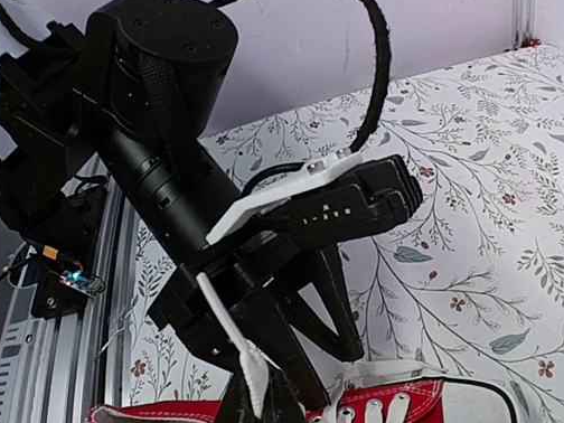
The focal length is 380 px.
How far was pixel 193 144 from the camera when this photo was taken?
185 mm

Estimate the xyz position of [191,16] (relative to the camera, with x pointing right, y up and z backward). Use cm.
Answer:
(-4.3, 9.4, -16.4)

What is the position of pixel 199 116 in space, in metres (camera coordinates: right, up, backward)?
(-0.040, 0.046, -0.178)

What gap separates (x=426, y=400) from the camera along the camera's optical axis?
7.33 inches

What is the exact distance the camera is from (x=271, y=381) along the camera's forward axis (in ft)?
0.286

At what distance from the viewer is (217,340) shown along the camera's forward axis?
0.618ft

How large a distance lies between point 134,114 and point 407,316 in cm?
23.3

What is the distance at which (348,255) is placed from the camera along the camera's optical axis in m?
0.325

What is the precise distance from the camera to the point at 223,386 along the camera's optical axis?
10.36 inches

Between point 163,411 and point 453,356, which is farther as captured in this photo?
point 453,356

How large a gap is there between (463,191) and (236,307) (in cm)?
27.2

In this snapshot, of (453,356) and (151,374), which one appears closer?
(453,356)

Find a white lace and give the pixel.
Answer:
(250, 365)

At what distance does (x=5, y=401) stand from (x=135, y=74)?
0.339m

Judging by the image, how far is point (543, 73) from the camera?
456mm

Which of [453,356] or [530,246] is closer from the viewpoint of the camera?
[453,356]

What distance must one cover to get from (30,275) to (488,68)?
687 mm

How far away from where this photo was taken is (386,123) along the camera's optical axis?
0.446m
